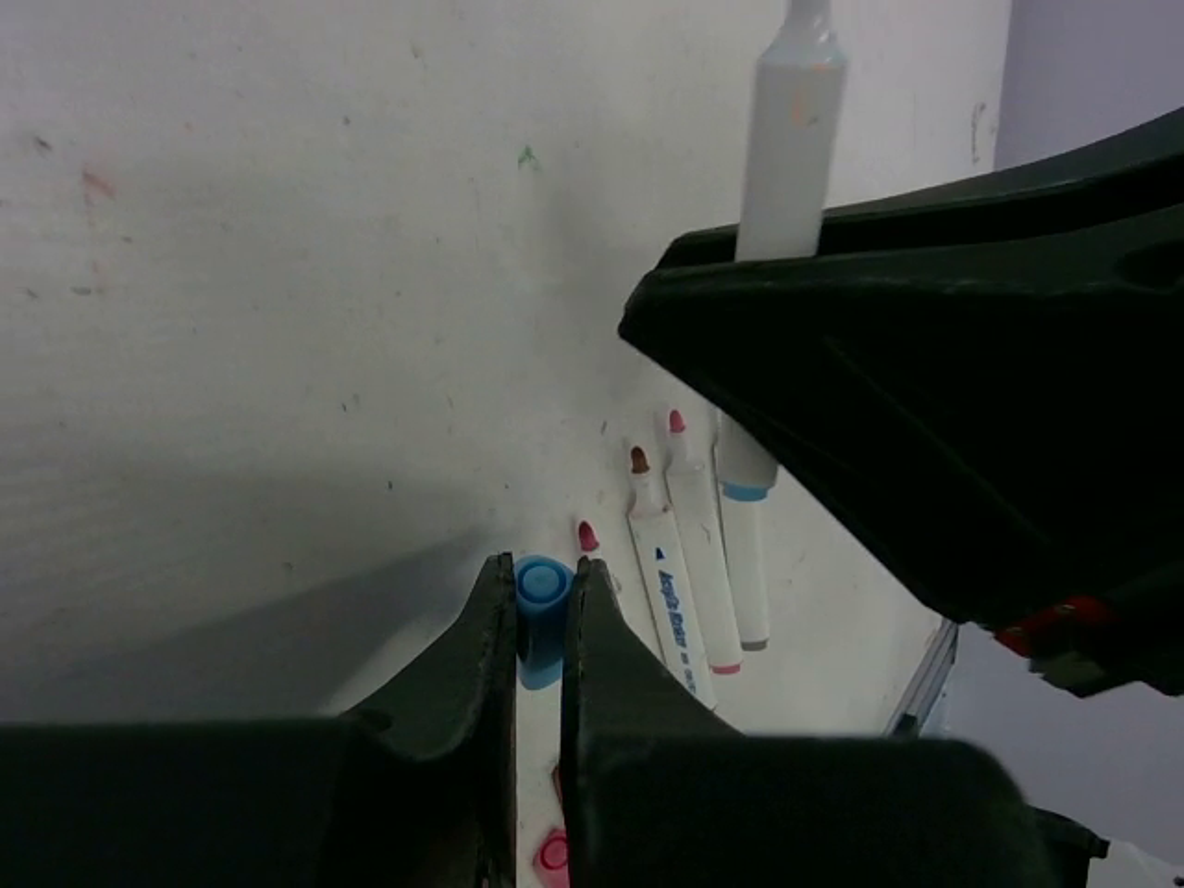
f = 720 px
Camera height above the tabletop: 11.0 centimeters
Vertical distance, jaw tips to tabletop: 2.2 centimeters
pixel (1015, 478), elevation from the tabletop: 10.0 centimeters
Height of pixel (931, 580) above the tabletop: 8.9 centimeters
